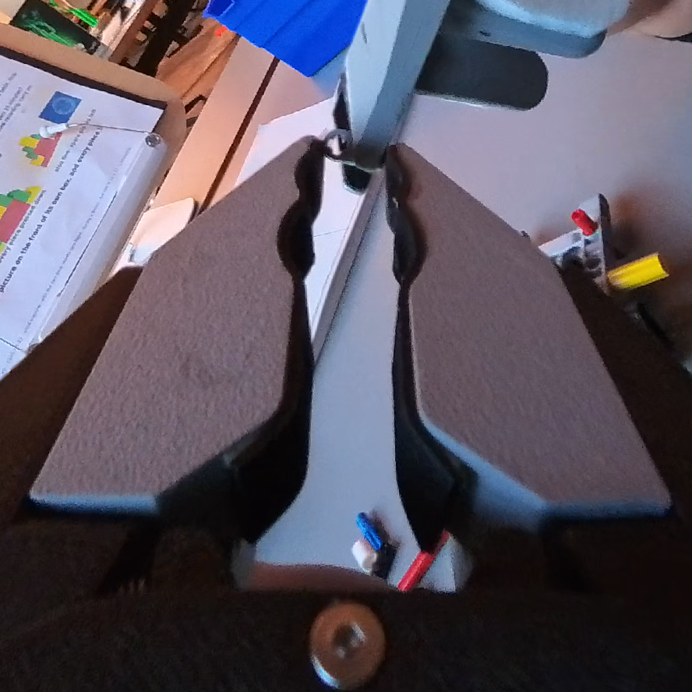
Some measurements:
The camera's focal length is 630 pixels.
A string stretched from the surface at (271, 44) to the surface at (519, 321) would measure 46.9cm.
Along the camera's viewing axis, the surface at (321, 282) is 35.0cm out.
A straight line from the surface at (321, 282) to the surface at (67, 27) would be 192.9cm long.
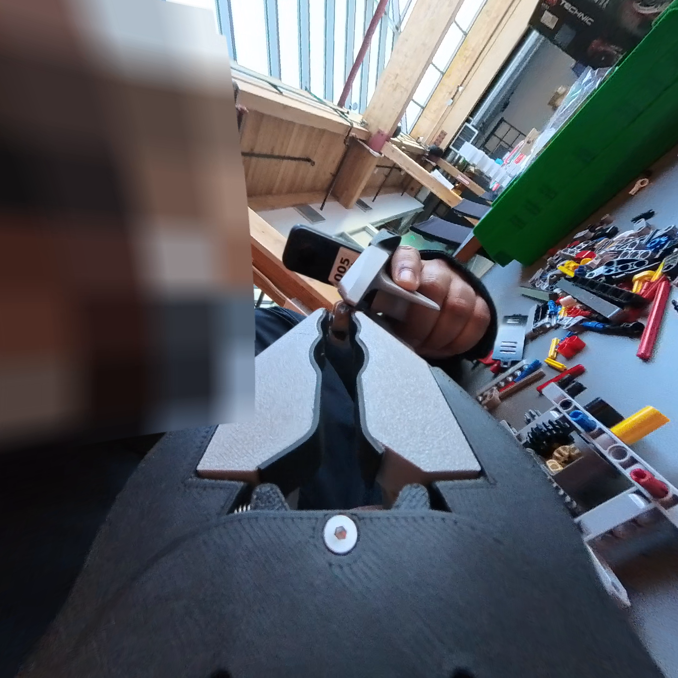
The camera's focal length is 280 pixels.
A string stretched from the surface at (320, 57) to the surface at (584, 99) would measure 531.5cm.
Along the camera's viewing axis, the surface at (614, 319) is 17.5cm out.
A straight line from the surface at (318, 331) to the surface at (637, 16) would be 66.8cm long.
